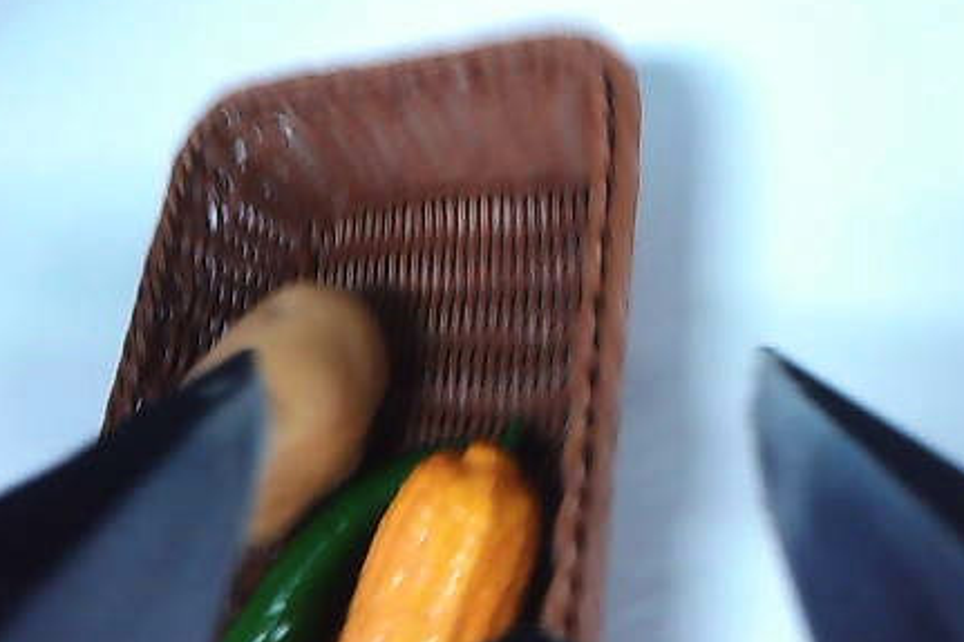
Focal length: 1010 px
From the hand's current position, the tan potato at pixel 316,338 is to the left.
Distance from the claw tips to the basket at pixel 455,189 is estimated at 27 cm.
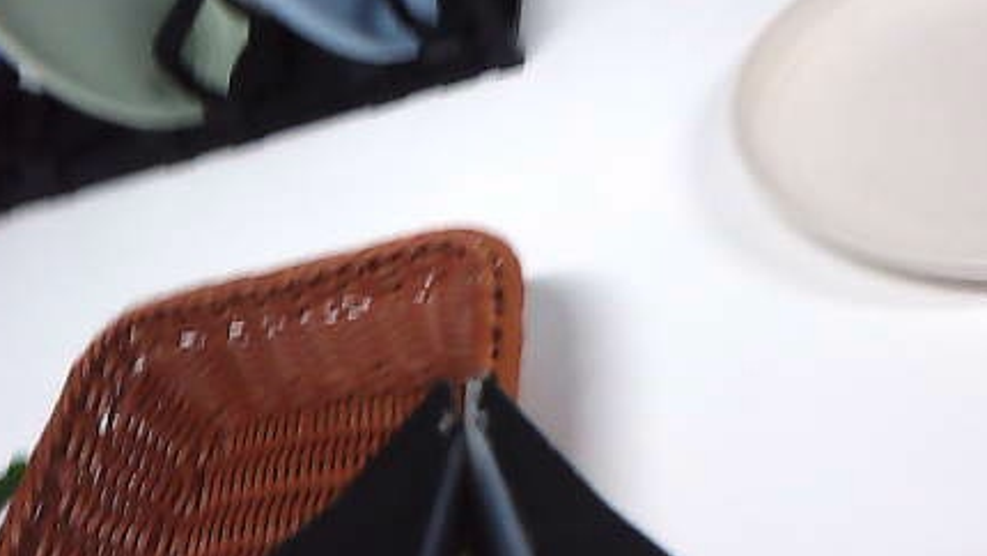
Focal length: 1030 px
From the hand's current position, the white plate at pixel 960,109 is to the right.
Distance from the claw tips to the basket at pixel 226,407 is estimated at 34 cm.
